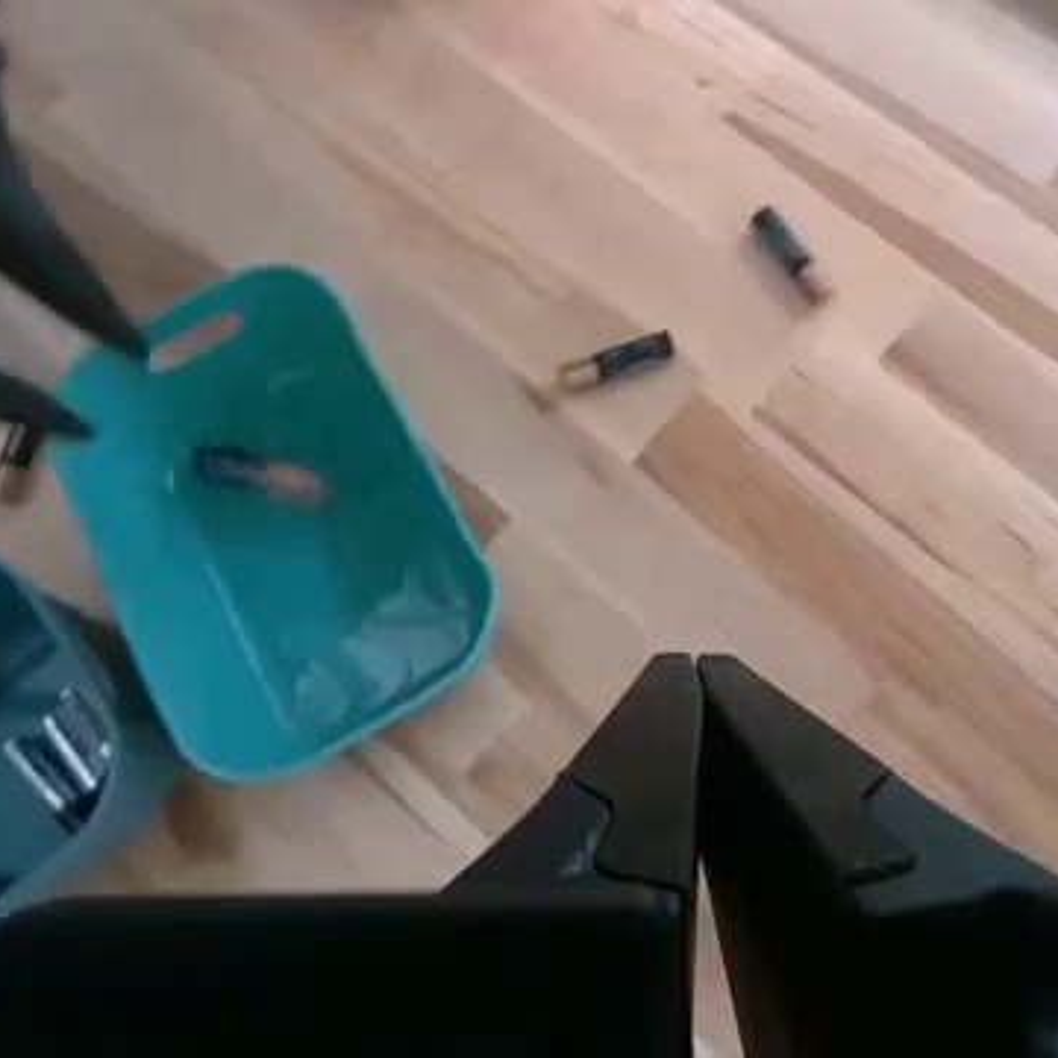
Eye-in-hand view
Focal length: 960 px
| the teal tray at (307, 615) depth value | 0.344 m. |
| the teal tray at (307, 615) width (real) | 0.113 m. |
